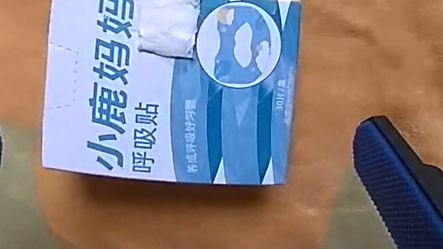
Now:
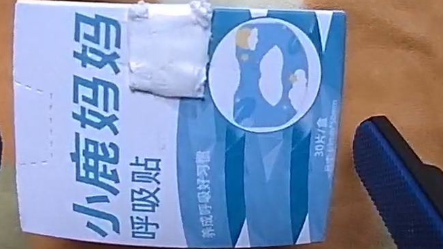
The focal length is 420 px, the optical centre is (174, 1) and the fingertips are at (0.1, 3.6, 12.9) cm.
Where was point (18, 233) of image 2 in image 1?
[28, 185]
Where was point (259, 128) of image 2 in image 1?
[233, 84]
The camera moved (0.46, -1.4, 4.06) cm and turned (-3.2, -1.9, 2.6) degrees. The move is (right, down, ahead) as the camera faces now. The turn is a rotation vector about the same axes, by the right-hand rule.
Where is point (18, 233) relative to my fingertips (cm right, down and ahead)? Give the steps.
In image 1: (28, 185)
Lens distortion: too large to triangulate
Estimated depth ≈ 15.9 cm
Right of the camera ≈ -7.1 cm
Down from the camera ≈ 10.5 cm
From the fingertips = (right, down, depth) - fingertips = (-7.1, 10.5, 15.9) - (0.1, 3.6, 12.9) = (-7.2, 6.9, 3.0) cm
Would the fingertips close on that exact spot? no
